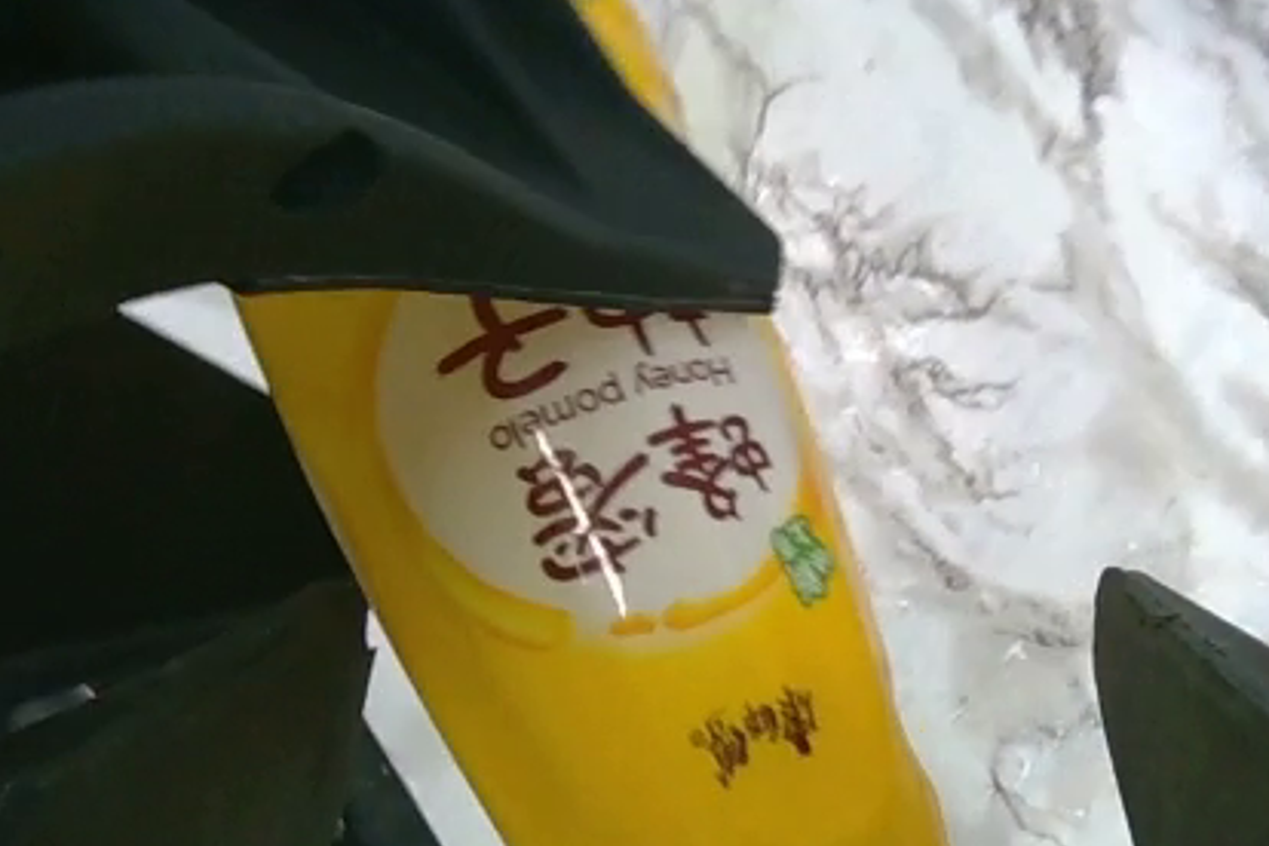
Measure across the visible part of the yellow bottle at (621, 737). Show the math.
Actual size ≈ 5.0 cm
Edges: (480, 794), (875, 636)
Apparent size = √((875 - 480)² + (794 - 636)²) = 425 px
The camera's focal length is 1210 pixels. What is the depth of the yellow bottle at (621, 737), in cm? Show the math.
Depth = focal length × actual size / apparent size = 1210 × 5.0 / 425 = 14.2 cm
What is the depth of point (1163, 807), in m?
0.122
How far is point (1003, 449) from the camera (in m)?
0.359
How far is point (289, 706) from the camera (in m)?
0.121
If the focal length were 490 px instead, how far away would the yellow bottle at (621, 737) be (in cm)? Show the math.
Depth = focal length × actual size / apparent size = 490 × 5.0 / 425 = 5.8 cm
